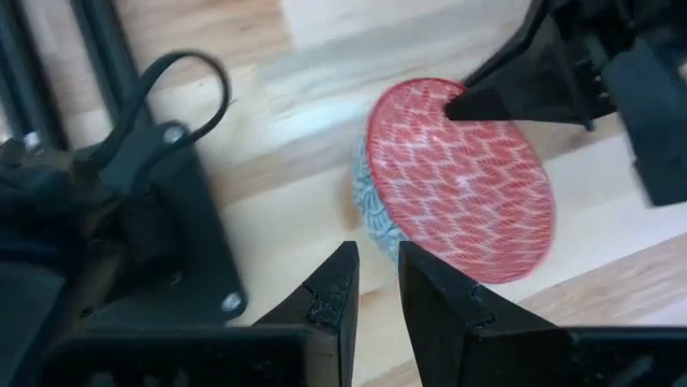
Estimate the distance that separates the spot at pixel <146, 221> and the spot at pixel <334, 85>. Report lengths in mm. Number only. 150
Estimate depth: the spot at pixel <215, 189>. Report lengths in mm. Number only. 242
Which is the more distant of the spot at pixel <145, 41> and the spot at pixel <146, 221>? spot at pixel <145, 41>
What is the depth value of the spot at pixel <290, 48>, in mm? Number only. 246
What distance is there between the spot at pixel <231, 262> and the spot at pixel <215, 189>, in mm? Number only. 54
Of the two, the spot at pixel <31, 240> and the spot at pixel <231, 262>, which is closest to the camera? spot at pixel <31, 240>
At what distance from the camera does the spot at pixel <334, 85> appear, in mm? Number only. 248
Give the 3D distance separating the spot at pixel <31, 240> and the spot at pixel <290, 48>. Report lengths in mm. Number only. 198
